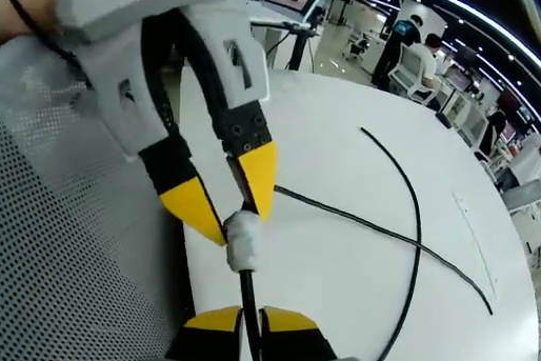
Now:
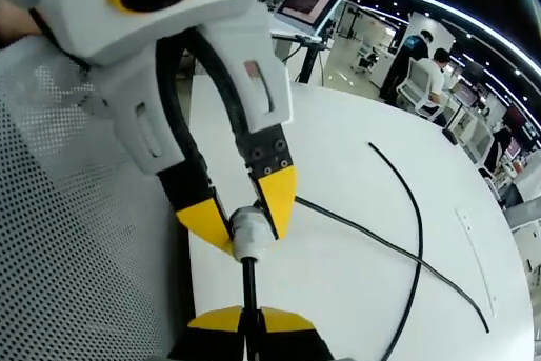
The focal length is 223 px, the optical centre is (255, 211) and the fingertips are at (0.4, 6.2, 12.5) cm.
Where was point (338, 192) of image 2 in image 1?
[332, 179]
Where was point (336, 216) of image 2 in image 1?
[331, 208]
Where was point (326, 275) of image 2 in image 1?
[324, 266]
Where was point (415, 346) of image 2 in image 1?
[418, 335]
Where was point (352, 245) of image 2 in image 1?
[349, 235]
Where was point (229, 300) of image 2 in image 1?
[226, 296]
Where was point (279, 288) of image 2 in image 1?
[276, 283]
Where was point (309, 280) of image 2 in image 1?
[307, 272]
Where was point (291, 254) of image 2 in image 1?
[286, 246]
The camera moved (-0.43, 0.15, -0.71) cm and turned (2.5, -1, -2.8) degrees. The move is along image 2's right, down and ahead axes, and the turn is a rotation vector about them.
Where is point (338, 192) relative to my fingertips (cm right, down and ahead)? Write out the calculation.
Match in image 1: (332, 179)
Lens distortion: small
Without the rotation = (332, 179) rotated by (-2.5, 1, 2.8) degrees = (337, 193)
Disparity in x = 337 - 338 = -1 px, too small to triangulate
Estimated depth: about 31.8 cm
Right of the camera: about 12.4 cm
Down from the camera: about -2.9 cm
From the fingertips = (right, down, depth) - fingertips = (12.4, -2.9, 31.8) - (0.4, 6.2, 12.5) = (12.0, -9.1, 19.3) cm
Between the fingers? no
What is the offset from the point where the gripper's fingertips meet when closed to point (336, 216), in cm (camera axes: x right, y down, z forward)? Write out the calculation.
Match in image 1: (331, 208)
Lens distortion: small
Without the rotation = (331, 208) rotated by (-2.5, 1, 2.8) degrees = (335, 222)
Disparity in y = 222 - 216 = 6 px, too small to triangulate
Estimated depth: about 28.7 cm
Right of the camera: about 10.9 cm
Down from the camera: about 0.6 cm
From the fingertips = (right, down, depth) - fingertips = (10.9, 0.6, 28.7) - (0.4, 6.2, 12.5) = (10.5, -5.6, 16.2) cm
Between the fingers? no
